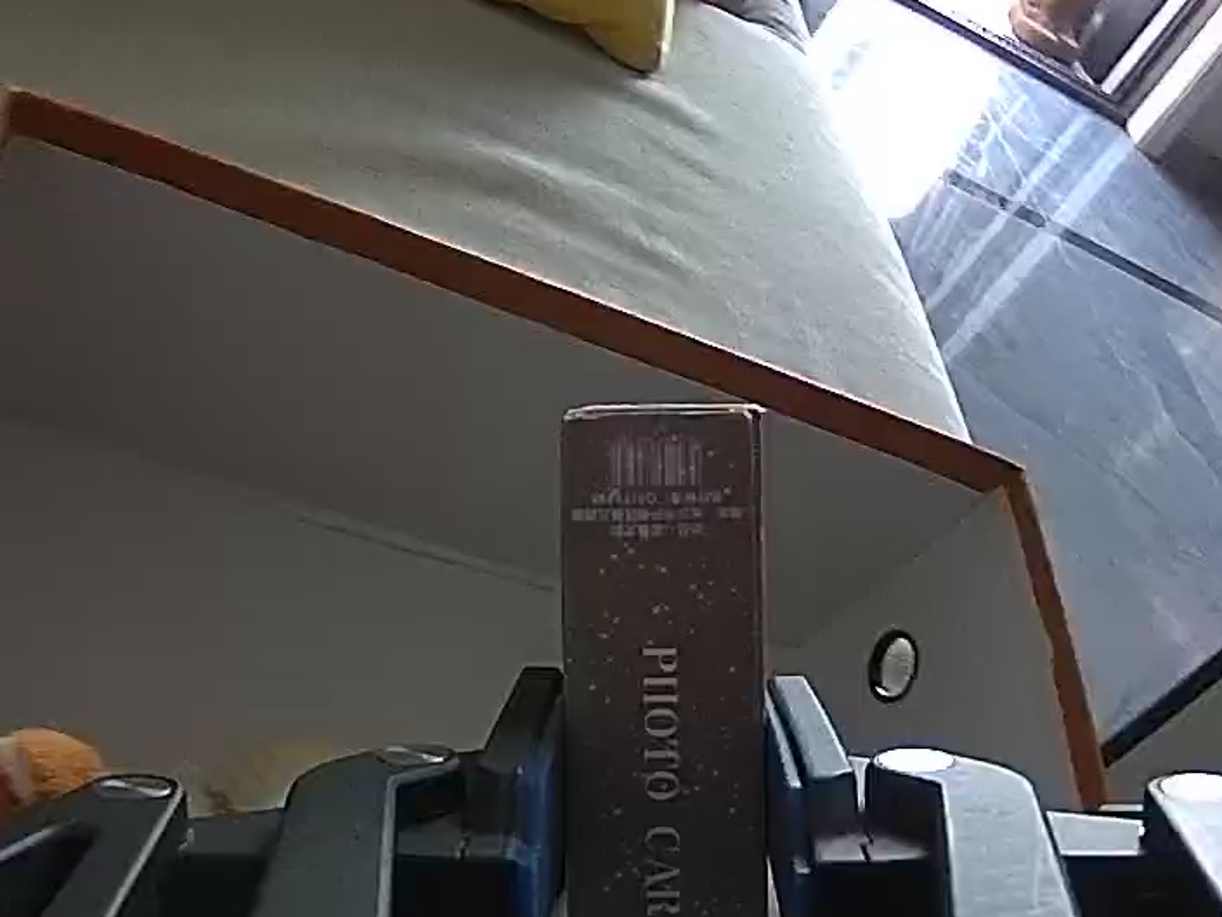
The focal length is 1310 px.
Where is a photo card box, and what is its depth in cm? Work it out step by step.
Pixel: (663, 713)
Edges: (565, 733), (763, 730)
Size in pixels = sqrt((763 - 565)**2 + (733 - 730)**2) = 198 px
Actual size ~ 1.9 cm
Depth = focal length * actual size / size in pixels = 1310 * 1.9 / 198 = 12.6 cm
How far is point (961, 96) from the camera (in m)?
2.260
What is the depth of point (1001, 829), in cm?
8.8
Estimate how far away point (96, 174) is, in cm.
24.6
